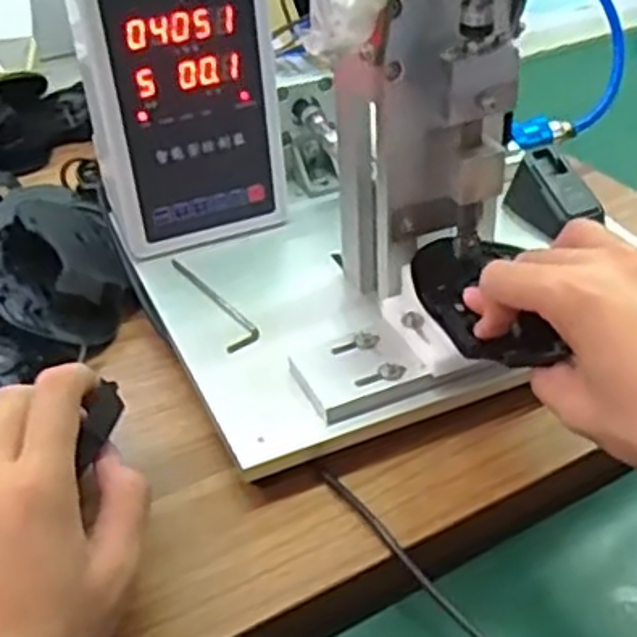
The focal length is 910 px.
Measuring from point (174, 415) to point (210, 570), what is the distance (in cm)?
11.7

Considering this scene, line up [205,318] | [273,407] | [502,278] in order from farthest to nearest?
[205,318], [273,407], [502,278]

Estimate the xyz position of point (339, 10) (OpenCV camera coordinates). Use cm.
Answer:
(1.0, -13.7, 41.0)

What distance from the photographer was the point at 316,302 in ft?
1.826

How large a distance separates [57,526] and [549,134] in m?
0.471

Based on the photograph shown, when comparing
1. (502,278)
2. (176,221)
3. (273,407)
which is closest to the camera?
(502,278)

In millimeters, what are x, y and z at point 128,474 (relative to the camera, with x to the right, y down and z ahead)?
(-80, 66, 384)

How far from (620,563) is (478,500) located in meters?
0.077

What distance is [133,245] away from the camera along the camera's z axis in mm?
598

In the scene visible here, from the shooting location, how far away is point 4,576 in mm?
346

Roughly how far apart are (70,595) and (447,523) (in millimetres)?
179

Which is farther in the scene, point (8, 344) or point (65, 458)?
point (8, 344)

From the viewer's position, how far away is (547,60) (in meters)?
1.015

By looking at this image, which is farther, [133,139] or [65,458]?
[133,139]

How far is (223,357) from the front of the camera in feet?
1.671

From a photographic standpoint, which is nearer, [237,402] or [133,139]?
[237,402]

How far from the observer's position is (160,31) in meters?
0.529

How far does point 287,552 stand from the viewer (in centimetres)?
43.3

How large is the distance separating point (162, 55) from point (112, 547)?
29.8cm

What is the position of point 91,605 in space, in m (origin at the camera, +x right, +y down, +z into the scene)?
(-0.089, 0.112, 0.357)

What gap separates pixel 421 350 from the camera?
48.3cm

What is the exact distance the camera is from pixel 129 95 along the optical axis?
541 mm

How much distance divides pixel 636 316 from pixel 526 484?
0.128 meters
